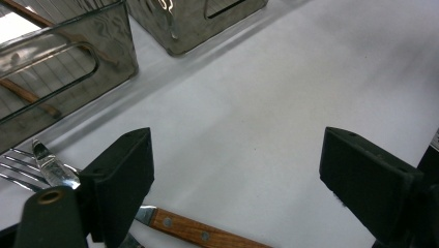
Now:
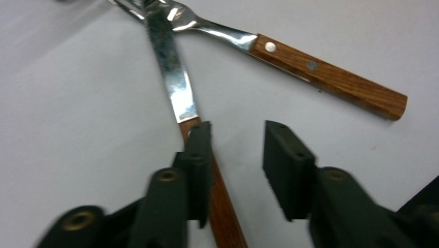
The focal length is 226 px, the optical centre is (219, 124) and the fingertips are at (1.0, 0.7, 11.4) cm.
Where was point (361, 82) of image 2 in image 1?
[247, 246]
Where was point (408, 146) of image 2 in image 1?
out of view
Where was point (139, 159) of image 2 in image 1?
out of view
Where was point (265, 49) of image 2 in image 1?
[162, 224]
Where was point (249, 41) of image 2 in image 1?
[149, 215]
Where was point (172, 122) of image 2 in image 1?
out of view
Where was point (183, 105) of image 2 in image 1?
out of view
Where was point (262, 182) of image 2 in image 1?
out of view
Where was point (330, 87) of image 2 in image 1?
out of view
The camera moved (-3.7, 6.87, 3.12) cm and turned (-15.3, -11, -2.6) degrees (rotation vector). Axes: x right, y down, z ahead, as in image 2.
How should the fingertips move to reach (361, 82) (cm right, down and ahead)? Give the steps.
Same point in image 1: (247, 246)
Lens distortion: small
With the camera's turn undone = (247, 246) rotated by (15.3, 11, 2.6) degrees = (284, 181)
Disparity in y = 181 - 82 = 99 px
Pixels from centre = 181 - 124 = 57 px
Depth = (focal length * move down - pixels from centre * move ahead) / disparity = (226 * 6.87 - 57 * 3.12) / 99 = (1552.62 - 177.84) / 99 = 1374.78 / 99 = 13.9 cm
Right of the camera = (x - centre x) * depth / focal length = (361 - 219) * 13.9 / 226 = 8.7 cm
Down from the camera = (y - centre y) * depth / focal length = (82 - 124) * 13.9 / 226 = -2.6 cm
From the fingertips = (right, down, depth) - fingertips = (8.7, -2.6, 13.9) - (1.0, 0.7, 11.4) = (7.7, -3.3, 2.5) cm
Between the fingers? no
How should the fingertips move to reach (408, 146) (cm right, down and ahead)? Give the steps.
Same point in image 1: out of view, so can't triangulate
Depth by eye ≈ 13.7 cm
Right of the camera ≈ 11.6 cm
Down from the camera ≈ 1.4 cm
From the fingertips = (right, down, depth) - fingertips = (11.6, 1.4, 13.7) - (1.0, 0.7, 11.4) = (10.6, 0.7, 2.3) cm
Between the fingers? no
